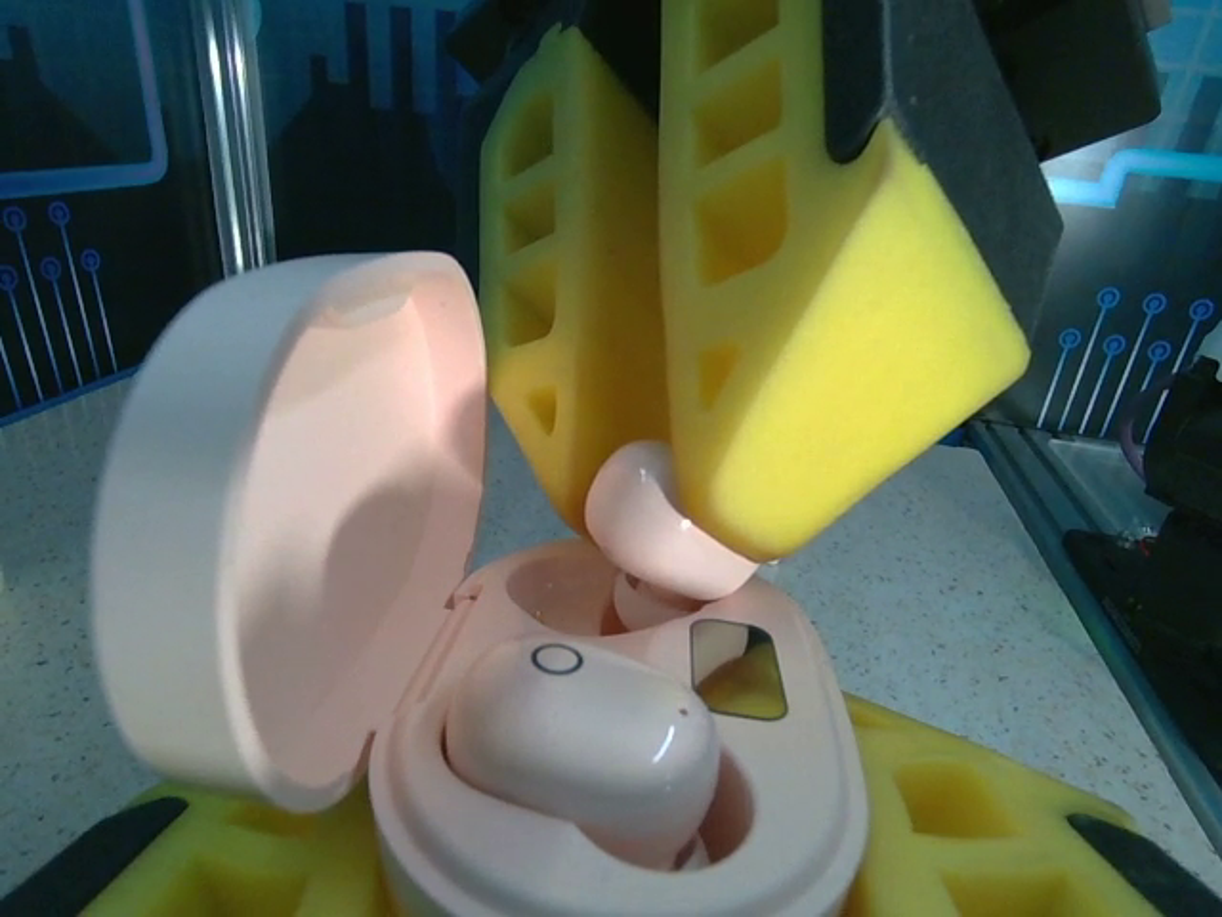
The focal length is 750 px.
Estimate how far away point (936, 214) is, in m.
0.063
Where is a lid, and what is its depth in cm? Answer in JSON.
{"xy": [294, 476], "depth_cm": 5.8}
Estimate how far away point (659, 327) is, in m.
0.094
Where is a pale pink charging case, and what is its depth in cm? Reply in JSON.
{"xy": [291, 612], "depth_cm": 5.8}
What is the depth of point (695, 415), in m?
0.070
